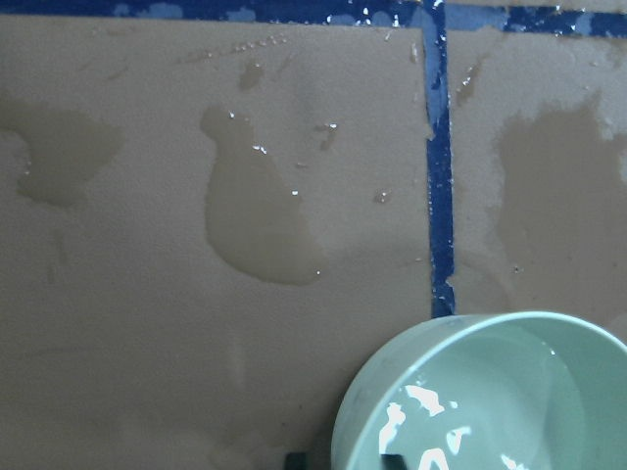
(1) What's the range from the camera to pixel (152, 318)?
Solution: 15.2 centimetres.
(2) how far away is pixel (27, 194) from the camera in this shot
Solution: 14.1 centimetres.
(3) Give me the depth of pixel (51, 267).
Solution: 14.3 centimetres.
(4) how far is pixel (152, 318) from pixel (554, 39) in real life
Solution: 18.5 centimetres.
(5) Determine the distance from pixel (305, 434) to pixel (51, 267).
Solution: 10.4 centimetres.
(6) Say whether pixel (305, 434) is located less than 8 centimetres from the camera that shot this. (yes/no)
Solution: No.
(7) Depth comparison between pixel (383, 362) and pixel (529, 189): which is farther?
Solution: Pixel (529, 189).
